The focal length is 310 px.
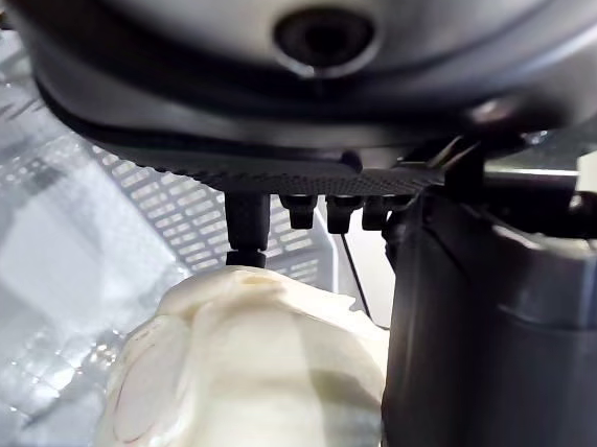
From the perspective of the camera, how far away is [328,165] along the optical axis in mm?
62

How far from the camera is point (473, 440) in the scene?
1.79 inches

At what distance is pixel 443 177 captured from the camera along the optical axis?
2.40 inches

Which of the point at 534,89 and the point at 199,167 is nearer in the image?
the point at 534,89

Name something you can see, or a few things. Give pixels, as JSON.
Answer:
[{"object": "vegetable", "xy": [244, 390]}]

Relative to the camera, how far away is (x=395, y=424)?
6.8 centimetres

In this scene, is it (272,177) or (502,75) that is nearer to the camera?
(502,75)

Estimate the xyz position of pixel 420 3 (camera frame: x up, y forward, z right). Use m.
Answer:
(0.026, 0.038, 0.015)

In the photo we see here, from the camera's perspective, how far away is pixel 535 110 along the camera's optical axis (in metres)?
0.048

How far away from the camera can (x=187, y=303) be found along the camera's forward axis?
10.4 cm

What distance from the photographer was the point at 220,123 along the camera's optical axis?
0.056m

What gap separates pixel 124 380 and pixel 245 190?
0.073 m

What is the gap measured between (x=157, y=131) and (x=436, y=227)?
54mm

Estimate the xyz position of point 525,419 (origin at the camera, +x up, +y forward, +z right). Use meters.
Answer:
(-0.027, 0.040, 0.032)

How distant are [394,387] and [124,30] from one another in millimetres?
82

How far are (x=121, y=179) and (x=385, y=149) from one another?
0.365m

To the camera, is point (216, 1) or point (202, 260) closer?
point (216, 1)

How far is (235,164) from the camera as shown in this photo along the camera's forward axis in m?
0.067
